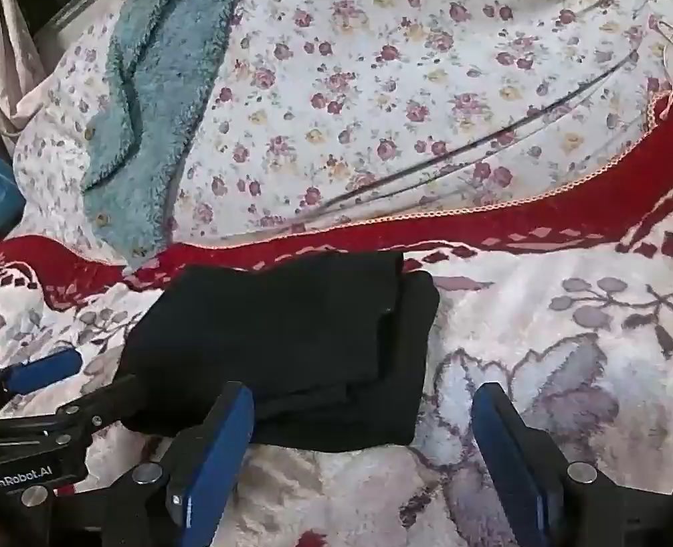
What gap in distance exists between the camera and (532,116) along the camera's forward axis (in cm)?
42.8

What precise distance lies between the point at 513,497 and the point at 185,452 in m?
0.075

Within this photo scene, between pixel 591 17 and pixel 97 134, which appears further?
pixel 97 134

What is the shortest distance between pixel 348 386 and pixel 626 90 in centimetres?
47.7

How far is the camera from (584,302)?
0.897ft

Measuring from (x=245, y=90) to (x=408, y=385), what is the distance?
51.8 cm

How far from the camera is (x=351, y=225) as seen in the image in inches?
21.02

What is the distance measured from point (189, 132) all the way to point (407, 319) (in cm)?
51.4

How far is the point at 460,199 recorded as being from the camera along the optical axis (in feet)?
1.599

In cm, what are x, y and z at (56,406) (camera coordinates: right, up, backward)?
(-29.2, -13.4, -34.0)

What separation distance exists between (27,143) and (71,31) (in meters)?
0.421

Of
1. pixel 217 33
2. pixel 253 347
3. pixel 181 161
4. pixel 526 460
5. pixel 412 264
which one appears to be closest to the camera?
pixel 526 460

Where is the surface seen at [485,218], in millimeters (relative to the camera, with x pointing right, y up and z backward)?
(172, 64, -455)

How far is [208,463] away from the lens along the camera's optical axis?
8.2cm

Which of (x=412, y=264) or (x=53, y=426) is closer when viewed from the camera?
(x=53, y=426)

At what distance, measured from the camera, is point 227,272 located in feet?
1.126

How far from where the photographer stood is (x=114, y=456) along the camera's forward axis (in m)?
0.273

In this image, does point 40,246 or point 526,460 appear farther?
point 40,246

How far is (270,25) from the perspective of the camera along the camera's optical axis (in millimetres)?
533

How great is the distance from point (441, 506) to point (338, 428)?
0.070 meters

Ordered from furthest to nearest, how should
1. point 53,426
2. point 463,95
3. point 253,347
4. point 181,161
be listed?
point 181,161 > point 463,95 > point 253,347 > point 53,426

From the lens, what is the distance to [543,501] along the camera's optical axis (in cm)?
6.4

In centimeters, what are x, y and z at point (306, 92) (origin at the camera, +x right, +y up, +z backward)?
(-4.4, 25.5, -54.2)
